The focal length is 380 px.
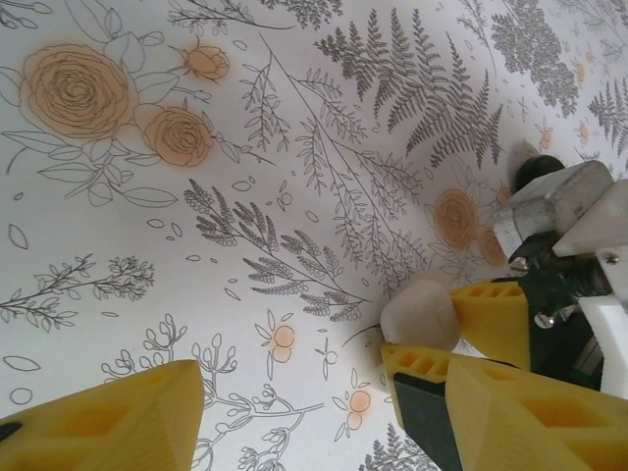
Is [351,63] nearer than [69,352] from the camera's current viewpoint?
No

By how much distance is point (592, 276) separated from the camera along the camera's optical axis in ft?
0.36

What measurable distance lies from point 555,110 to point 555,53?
0.176 ft

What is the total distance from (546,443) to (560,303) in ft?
0.27

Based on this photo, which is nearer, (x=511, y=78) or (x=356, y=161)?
(x=356, y=161)

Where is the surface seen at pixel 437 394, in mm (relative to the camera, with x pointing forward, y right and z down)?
(149, 47, 62)

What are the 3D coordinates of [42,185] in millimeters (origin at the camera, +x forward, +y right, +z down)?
(143, -104, -19)

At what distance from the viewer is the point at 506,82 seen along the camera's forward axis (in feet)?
0.96

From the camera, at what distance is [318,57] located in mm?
209

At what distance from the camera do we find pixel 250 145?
18.6 centimetres

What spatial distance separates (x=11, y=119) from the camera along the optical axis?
141 millimetres

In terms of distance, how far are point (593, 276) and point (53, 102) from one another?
7.80 inches

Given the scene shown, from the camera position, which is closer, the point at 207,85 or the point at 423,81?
the point at 207,85

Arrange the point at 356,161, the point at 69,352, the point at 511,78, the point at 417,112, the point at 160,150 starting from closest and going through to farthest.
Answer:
the point at 69,352 < the point at 160,150 < the point at 356,161 < the point at 417,112 < the point at 511,78

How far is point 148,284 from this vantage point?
158 mm

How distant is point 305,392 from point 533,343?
111mm

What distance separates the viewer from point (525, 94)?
0.30 metres

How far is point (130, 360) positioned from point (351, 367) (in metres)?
0.11

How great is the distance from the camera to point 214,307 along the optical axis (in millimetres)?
170

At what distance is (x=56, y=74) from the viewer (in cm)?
14.9

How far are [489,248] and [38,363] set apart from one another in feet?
0.84

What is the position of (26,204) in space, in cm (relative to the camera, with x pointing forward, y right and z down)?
(14.0, -10.8, -1.2)

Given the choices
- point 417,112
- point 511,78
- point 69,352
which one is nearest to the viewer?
point 69,352
